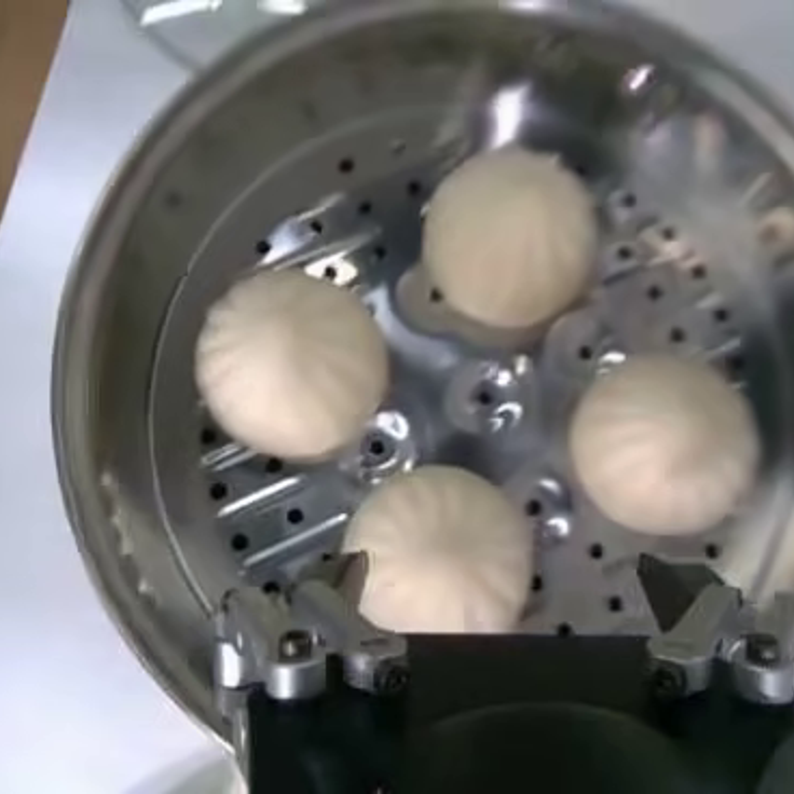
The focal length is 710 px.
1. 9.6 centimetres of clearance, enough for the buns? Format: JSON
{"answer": true}
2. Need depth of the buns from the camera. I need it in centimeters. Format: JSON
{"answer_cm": 27.6}
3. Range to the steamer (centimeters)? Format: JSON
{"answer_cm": 24.3}
